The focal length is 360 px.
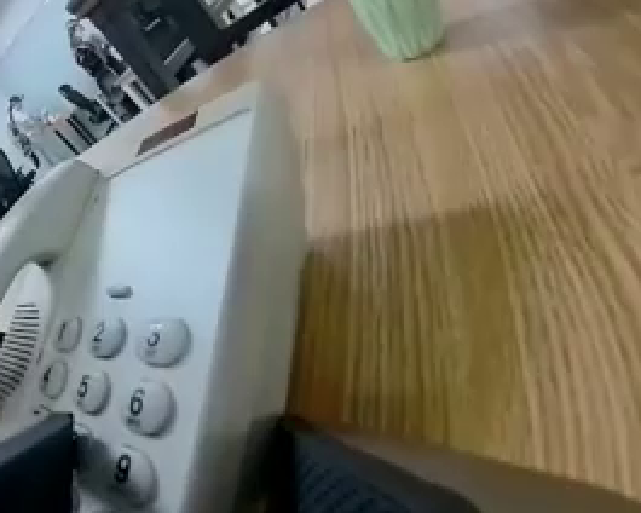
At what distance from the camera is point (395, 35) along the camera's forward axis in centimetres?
22.8

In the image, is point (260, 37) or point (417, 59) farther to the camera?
point (260, 37)

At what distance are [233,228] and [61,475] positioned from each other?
8.2 cm

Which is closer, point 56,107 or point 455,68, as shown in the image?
point 455,68

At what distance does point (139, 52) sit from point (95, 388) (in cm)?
71.7

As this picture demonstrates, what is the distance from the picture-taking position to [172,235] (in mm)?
113

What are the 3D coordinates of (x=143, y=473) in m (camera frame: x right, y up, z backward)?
(-0.039, -0.055, -0.076)

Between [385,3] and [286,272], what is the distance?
192 mm

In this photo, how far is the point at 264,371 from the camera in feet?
0.352

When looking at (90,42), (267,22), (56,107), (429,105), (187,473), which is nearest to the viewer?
(187,473)

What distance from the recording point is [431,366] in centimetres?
11.7

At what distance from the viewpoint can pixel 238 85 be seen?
396 mm

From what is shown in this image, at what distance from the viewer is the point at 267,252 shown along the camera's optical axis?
108mm

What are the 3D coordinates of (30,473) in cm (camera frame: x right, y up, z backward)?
(-5.7, -5.0, -5.5)

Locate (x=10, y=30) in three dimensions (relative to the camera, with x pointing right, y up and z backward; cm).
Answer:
(-426.0, 349.9, -348.6)

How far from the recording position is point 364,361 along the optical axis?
4.99 inches

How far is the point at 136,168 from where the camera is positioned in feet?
0.477

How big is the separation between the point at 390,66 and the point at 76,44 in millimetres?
4966

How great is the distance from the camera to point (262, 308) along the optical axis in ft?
0.331

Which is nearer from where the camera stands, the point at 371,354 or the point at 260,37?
the point at 371,354

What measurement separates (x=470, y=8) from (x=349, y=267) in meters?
0.231

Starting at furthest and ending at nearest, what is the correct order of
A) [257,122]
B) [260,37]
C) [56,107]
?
1. [56,107]
2. [260,37]
3. [257,122]

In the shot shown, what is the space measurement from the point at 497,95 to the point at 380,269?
112 mm
